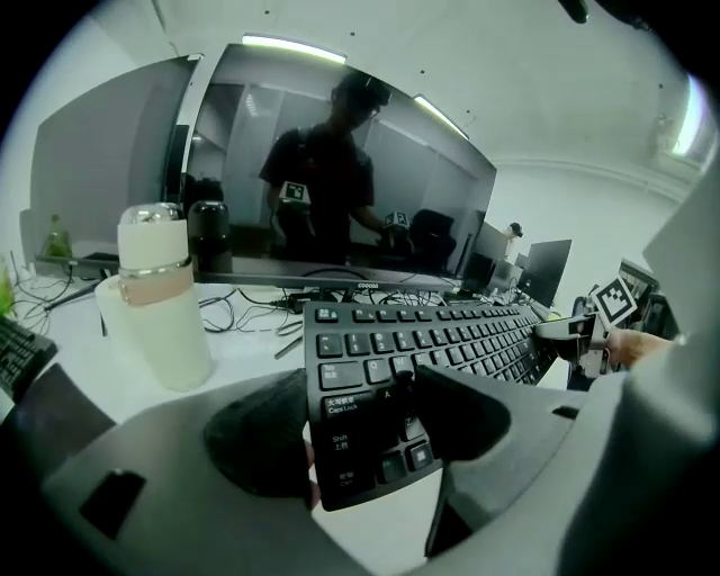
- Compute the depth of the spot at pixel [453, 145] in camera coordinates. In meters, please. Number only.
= 0.262
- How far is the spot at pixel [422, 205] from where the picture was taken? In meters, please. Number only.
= 0.302
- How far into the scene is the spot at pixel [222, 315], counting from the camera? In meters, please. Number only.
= 0.287
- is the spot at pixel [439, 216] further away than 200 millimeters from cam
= Yes.
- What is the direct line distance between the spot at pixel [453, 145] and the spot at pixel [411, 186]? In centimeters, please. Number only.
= 14.4
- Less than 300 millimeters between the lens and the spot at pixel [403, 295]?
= No.
